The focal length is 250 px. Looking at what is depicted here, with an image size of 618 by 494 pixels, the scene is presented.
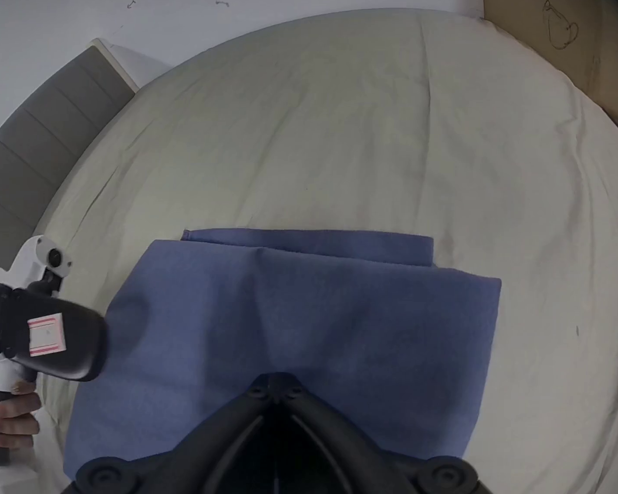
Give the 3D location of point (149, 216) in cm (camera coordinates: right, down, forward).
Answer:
(-17.0, -3.8, 22.8)

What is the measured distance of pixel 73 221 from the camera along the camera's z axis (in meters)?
0.315

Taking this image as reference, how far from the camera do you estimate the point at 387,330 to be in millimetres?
109

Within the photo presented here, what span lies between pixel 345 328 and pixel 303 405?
0.050 meters

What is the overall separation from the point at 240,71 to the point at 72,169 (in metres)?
0.700

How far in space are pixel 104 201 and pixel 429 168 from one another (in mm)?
426

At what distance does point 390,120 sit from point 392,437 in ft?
0.786

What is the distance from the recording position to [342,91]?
25.6 cm

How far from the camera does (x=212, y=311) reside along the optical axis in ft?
0.457

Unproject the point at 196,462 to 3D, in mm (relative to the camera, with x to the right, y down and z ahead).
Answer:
(-27, 54, 41)

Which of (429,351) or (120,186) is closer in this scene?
(429,351)

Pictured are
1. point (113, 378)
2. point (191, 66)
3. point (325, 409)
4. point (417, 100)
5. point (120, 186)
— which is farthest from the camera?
point (191, 66)

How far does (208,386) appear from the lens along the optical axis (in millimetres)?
120

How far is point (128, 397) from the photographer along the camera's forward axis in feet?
0.396

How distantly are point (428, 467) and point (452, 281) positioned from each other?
0.087 m

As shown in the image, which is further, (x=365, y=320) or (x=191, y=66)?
(x=191, y=66)

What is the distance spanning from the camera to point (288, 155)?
8.41 inches

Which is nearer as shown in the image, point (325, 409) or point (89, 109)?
point (325, 409)

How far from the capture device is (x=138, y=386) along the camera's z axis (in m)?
0.126

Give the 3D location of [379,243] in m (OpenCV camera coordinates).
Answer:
(0.042, -0.003, 0.146)

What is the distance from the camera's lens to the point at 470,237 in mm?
139

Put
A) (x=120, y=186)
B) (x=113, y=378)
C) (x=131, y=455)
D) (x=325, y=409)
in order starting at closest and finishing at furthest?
(x=325, y=409) → (x=131, y=455) → (x=113, y=378) → (x=120, y=186)

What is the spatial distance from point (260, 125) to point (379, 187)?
162 millimetres
